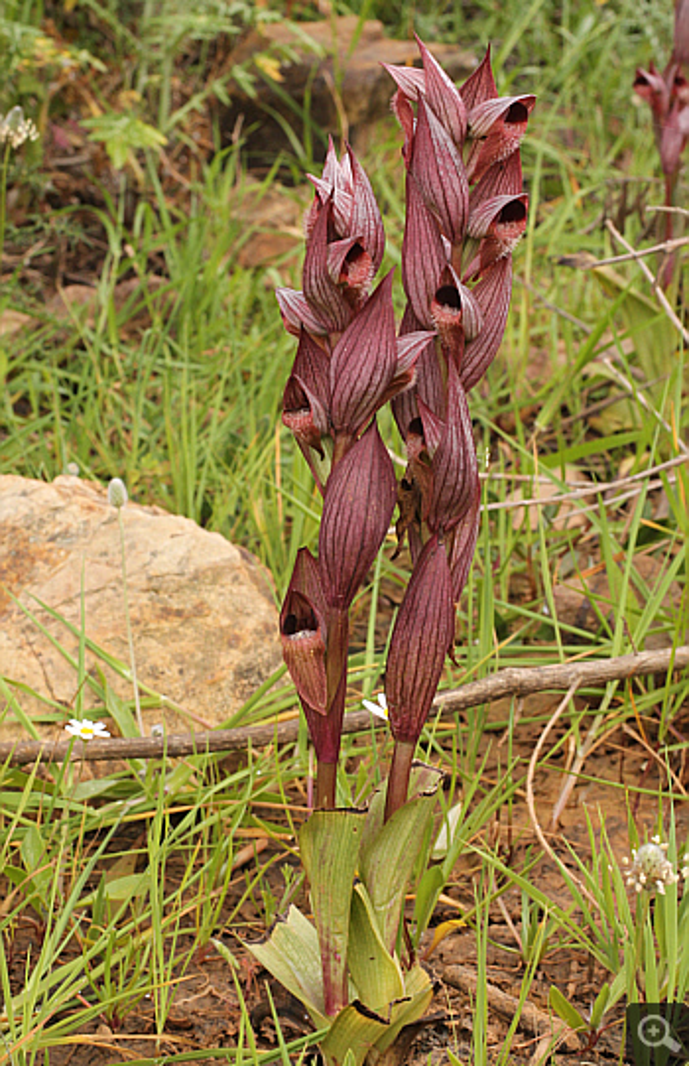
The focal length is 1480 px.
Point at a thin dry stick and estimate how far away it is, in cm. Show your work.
Location: (530, 789)
Edges: (571, 682), (593, 905)
Span in pixels = √((593 - 571)² + (905 - 682)²) = 224 px
Physical span ≈ 7.6 cm
Distance from the camera = focal length · physical span / span in pixels = 1480 · 7.6 / 224 = 50.2 cm
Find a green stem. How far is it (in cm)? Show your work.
Location: (130, 631)
Edges: (119, 507), (140, 735)
Span in pixels = √((140 - 119)² + (735 - 507)²) = 229 px
Physical span ≈ 8.1 cm
Distance from the camera = focal length · physical span / span in pixels = 1480 · 8.1 / 229 = 52.3 cm
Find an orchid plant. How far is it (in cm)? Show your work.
Location: (363, 507)
Edges: (331, 1059), (426, 50)
Span in pixels = √((426 - 331)² + (1059 - 50)²) = 1013 px
Physical span ≈ 26.5 cm
Distance from the camera = focal length · physical span / span in pixels = 1480 · 26.5 / 1013 = 38.7 cm
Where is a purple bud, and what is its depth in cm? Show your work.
Location: (420, 643)
Edges: (402, 739), (438, 538)
Span in pixels = √((438 - 402)² + (739 - 538)²) = 204 px
Physical span ≈ 5.4 cm
Distance from the camera = focal length · physical span / span in pixels = 1480 · 5.4 / 204 = 39.2 cm
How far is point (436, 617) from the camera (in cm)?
38.7
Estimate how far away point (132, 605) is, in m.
0.582
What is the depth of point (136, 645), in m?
0.571
